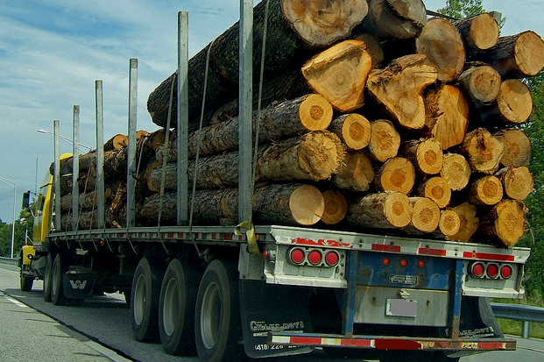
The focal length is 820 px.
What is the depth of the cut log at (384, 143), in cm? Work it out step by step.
Edges: (383, 119), (383, 162)
Actual size ≈ 39.3 cm
Size in pixels = 162 − 119 = 43 px
Depth = focal length × actual size ÷ size in pixels = 820 × 39.3 ÷ 43 = 749.4 cm
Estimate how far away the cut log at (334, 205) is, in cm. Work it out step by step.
Edges: (332, 189), (332, 225)
Actual size ≈ 32.6 cm
Size in pixels = 225 − 189 = 36 px
Depth = focal length × actual size ÷ size in pixels = 820 × 32.6 ÷ 36 = 742.6 cm
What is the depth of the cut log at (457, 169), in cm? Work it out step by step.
Edges: (455, 153), (455, 191)
Actual size ≈ 36.8 cm
Size in pixels = 191 − 153 = 38 px
Depth = focal length × actual size ÷ size in pixels = 820 × 36.8 ÷ 38 = 794.1 cm
